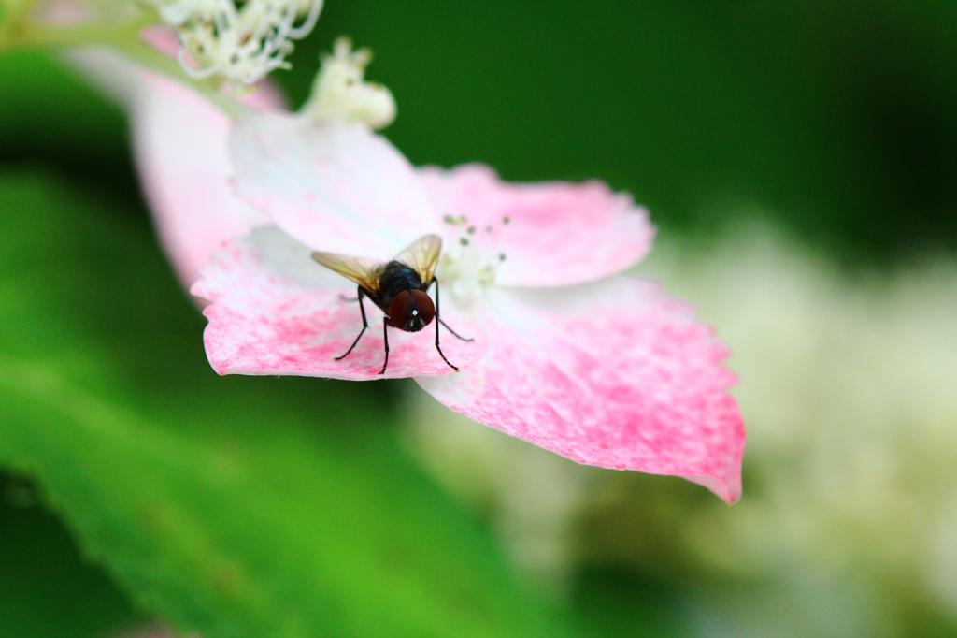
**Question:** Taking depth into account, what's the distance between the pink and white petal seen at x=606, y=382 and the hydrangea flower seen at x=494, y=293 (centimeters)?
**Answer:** 0.8

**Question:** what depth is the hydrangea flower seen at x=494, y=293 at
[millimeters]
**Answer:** 72

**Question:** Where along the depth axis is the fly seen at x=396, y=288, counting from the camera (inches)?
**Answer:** 2.7

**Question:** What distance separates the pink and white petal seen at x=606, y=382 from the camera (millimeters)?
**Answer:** 67

